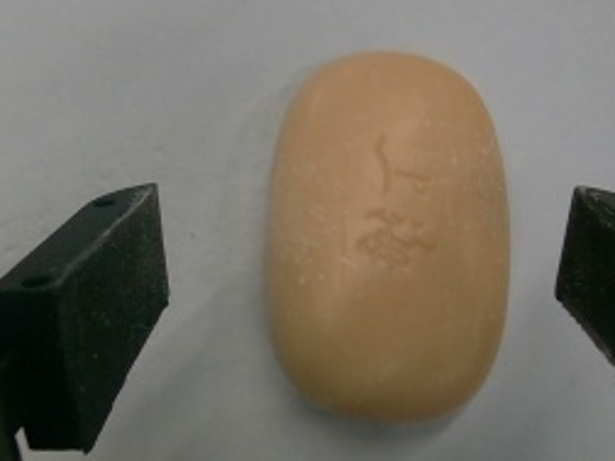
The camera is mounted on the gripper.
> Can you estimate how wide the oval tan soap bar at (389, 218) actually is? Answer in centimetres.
5.6 centimeters.
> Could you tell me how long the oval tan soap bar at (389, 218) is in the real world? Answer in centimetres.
9.1 centimeters.
